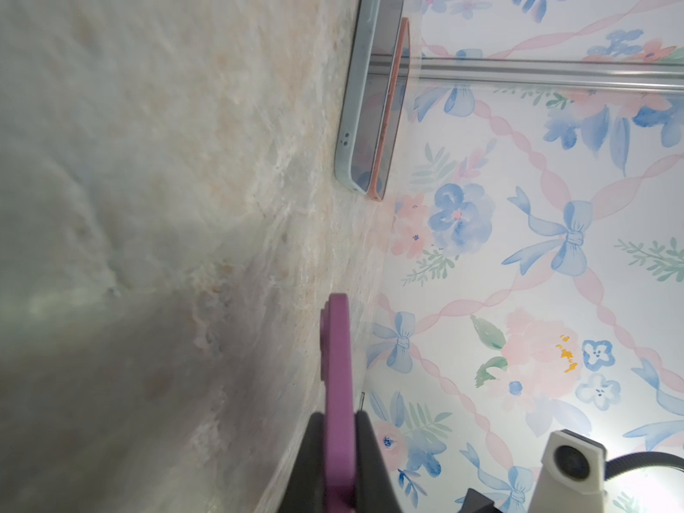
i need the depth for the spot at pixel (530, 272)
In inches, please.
I'd estimate 24.5 inches.
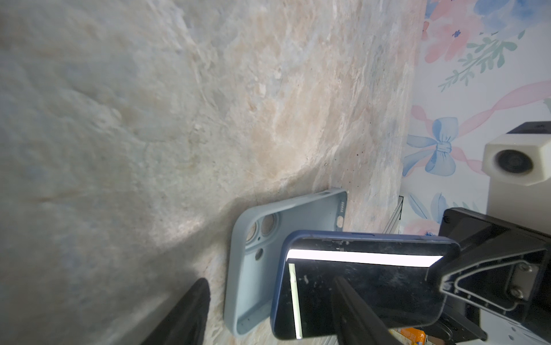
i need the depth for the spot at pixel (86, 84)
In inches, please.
I'd estimate 2.3 inches.
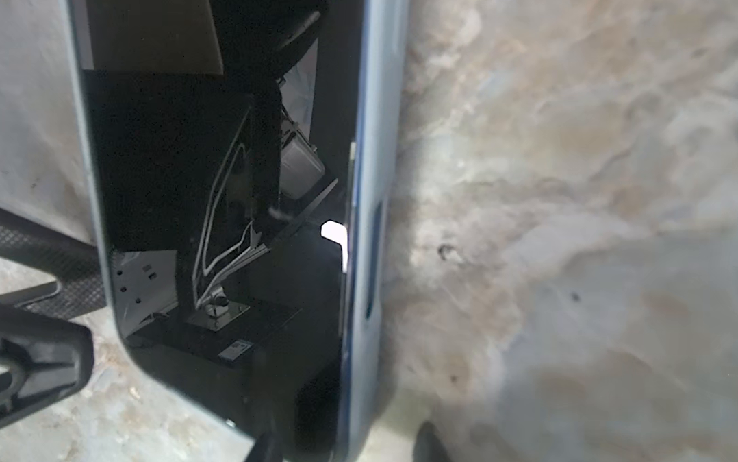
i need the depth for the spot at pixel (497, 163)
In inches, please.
I'd estimate 2.9 inches.
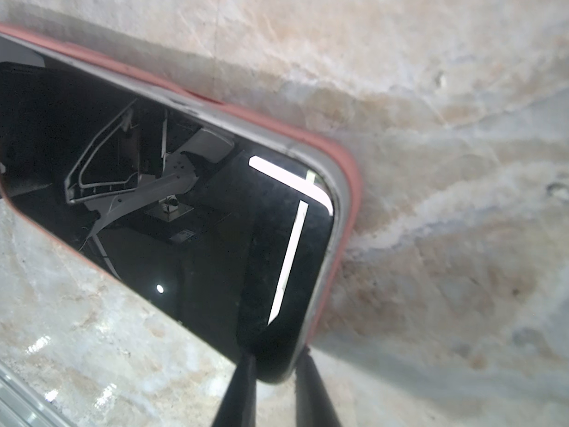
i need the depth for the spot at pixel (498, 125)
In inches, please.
I'd estimate 2.7 inches.
